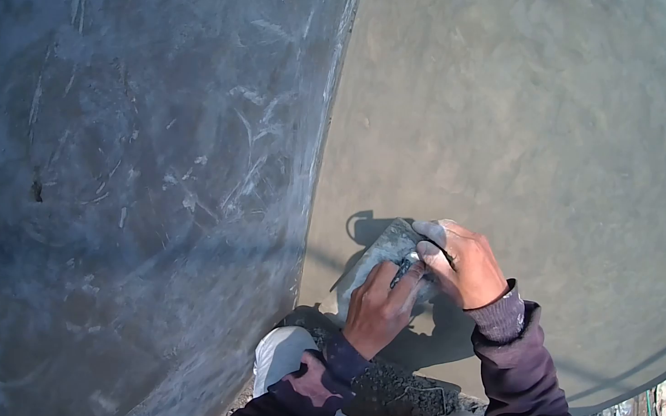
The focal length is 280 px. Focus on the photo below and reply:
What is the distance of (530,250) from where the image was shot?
14.11 inches

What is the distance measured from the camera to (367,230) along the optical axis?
0.509 meters

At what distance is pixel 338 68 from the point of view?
13.60 inches

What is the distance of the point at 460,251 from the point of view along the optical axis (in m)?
0.253

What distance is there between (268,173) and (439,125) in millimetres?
226

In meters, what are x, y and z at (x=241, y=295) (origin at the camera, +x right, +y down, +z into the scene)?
(-0.150, 0.139, 0.423)

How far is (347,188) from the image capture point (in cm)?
47.7

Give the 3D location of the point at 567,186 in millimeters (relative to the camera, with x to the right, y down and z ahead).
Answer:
(307, -38, 275)

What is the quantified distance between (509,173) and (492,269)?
153mm

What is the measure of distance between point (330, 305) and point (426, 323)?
0.863 ft

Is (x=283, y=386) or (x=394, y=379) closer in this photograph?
(x=283, y=386)

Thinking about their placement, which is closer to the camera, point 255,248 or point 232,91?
point 232,91

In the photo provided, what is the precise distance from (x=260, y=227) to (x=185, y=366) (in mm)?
245

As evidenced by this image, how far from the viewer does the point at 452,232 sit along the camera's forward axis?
27.4 cm

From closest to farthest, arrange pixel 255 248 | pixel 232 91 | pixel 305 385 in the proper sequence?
pixel 232 91, pixel 305 385, pixel 255 248

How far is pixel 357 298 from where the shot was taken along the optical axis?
1.041 ft

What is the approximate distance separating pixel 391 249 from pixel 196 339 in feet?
0.997

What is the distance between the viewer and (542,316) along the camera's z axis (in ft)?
1.310

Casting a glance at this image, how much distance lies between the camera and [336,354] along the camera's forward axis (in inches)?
12.10

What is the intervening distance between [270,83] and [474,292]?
0.931ft

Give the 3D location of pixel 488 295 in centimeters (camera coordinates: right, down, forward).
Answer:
(15.2, 8.4, 23.5)

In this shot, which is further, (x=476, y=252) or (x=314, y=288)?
(x=314, y=288)

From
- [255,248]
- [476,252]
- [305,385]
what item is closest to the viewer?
[476,252]
